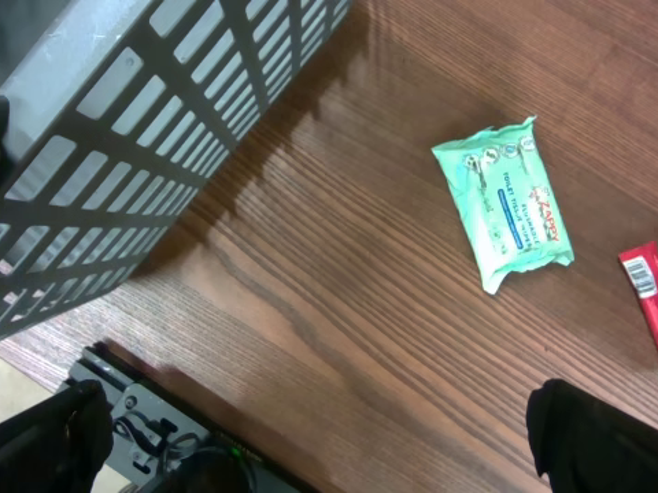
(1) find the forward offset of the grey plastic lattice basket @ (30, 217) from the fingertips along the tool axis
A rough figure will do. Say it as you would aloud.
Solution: three inches
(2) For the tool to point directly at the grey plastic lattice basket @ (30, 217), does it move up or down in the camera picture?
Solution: up
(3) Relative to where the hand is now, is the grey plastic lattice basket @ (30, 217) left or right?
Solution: left
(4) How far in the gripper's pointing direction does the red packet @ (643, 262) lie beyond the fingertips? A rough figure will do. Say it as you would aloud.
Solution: ten inches
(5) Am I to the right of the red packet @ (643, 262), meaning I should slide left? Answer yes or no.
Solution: no
